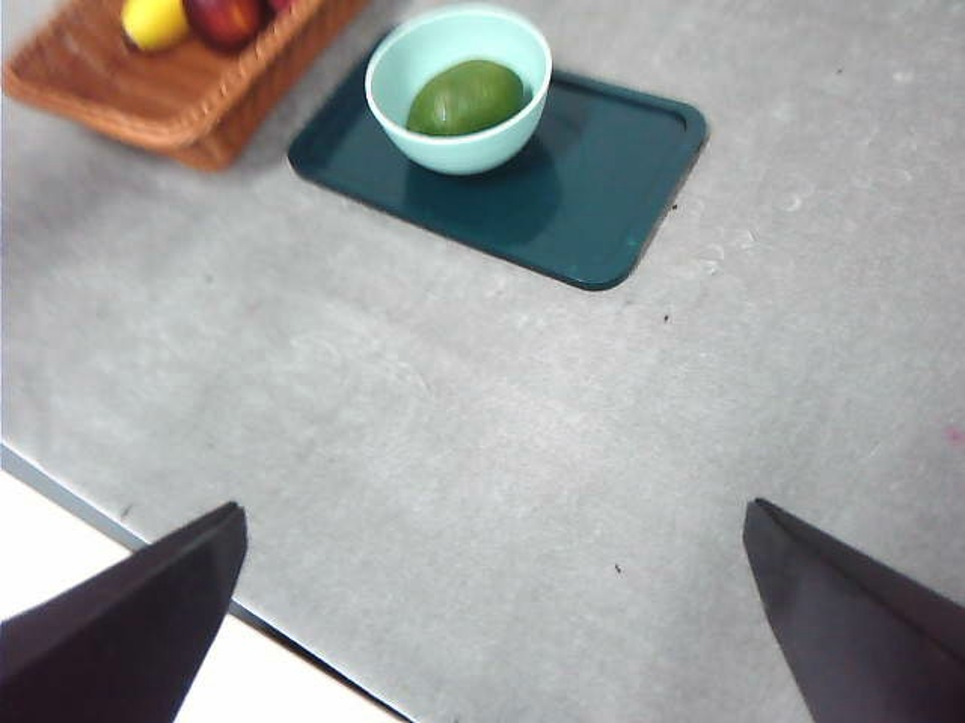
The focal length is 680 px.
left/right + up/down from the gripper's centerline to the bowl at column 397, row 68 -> 0.065 metres to the left, then 0.089 metres up.
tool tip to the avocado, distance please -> Approximately 0.367 metres.
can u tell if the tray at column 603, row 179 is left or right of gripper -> Right.
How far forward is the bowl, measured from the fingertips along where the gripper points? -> Approximately 0.388 metres.
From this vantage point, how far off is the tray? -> Approximately 0.454 metres.
